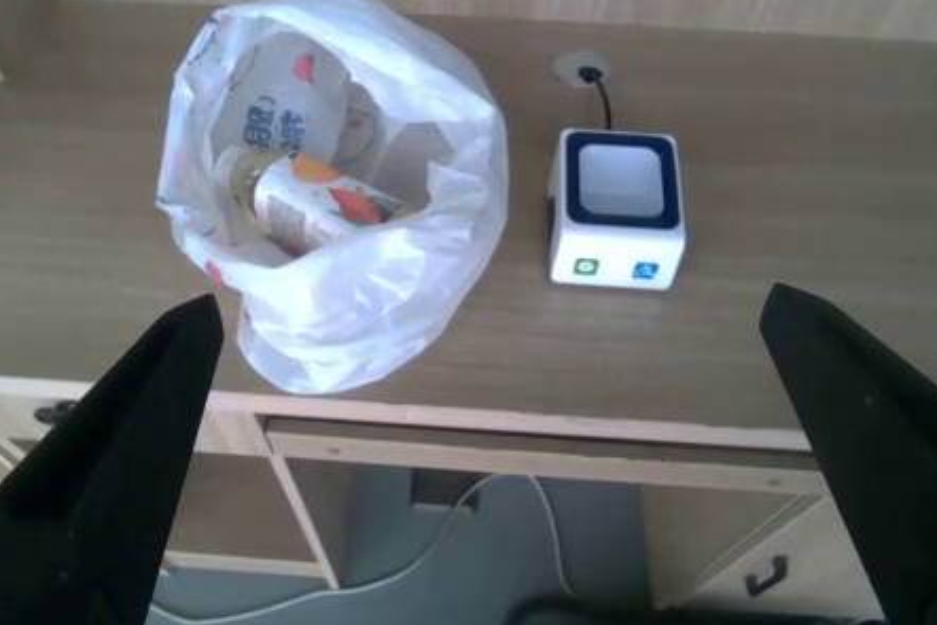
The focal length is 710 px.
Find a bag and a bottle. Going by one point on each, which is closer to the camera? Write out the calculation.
Bag: at (312, 75), depth ≈ 60.7 cm
Bottle: at (304, 202), depth ≈ 52.3 cm
Depths: 52.3 < 60.7
Closer to the camera: bottle
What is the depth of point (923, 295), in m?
0.561
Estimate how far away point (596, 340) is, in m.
0.533
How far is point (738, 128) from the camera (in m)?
0.667
